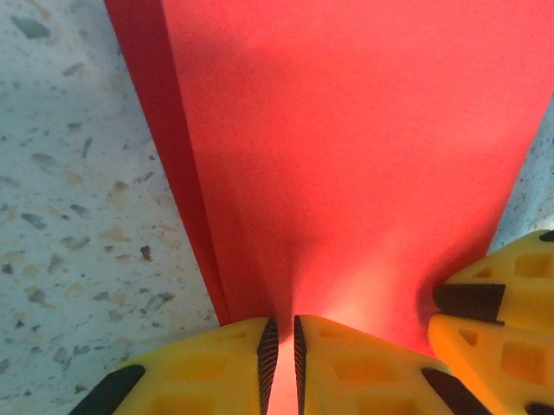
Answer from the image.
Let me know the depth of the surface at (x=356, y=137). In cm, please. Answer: 8.5 centimetres
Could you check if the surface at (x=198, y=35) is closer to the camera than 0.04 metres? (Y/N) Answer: N
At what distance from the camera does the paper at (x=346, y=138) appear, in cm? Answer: 8.4 centimetres
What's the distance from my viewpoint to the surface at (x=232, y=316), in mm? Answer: 84 millimetres
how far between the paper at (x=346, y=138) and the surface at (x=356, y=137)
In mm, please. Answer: 3 millimetres
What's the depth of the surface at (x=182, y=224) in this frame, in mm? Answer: 71 millimetres
